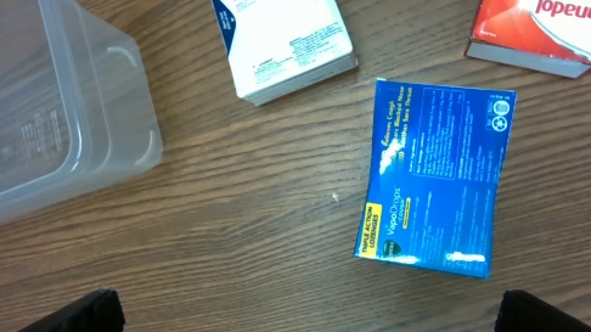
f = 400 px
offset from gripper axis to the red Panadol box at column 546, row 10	13.7cm right, then 6.0cm up
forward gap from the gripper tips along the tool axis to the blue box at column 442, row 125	15.1cm
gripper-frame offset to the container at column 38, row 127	23.1cm left, then 3.7cm down, then 24.8cm forward
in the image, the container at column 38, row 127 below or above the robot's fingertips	above
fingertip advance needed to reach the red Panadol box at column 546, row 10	17.0cm
